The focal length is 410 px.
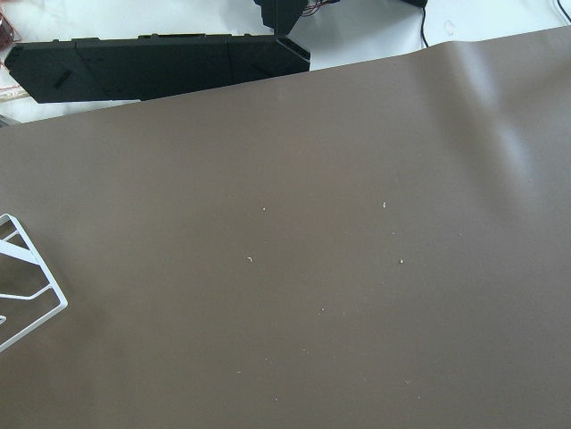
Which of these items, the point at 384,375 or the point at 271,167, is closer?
the point at 384,375

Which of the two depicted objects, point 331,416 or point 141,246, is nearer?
point 331,416

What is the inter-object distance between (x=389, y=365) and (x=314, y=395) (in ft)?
0.289

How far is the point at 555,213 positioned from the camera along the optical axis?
1.685 feet

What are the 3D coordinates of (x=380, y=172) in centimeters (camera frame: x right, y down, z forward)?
(11.9, -5.5, 52.1)

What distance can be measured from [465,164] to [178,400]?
0.439 metres

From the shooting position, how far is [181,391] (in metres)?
0.442

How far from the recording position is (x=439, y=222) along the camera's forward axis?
0.505m

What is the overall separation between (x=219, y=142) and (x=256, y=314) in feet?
0.713

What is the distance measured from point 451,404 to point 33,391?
44.6cm

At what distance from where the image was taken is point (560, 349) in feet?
1.531

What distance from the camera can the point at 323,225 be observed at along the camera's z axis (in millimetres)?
499

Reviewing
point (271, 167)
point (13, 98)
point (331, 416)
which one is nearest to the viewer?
point (331, 416)

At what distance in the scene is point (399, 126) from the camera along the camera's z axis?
54.1 centimetres

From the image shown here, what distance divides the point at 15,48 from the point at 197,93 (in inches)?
8.86

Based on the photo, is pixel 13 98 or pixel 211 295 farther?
pixel 13 98

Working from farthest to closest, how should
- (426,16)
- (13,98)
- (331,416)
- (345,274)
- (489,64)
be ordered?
(426,16), (13,98), (489,64), (345,274), (331,416)

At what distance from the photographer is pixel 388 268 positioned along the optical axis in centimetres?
48.7

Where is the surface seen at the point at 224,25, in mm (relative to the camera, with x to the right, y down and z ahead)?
(-103, -321, 697)

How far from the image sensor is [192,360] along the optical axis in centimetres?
45.1

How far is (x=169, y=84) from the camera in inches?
22.86

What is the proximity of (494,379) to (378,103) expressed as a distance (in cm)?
35.8

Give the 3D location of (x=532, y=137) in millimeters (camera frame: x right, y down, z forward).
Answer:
(323, -104, 543)
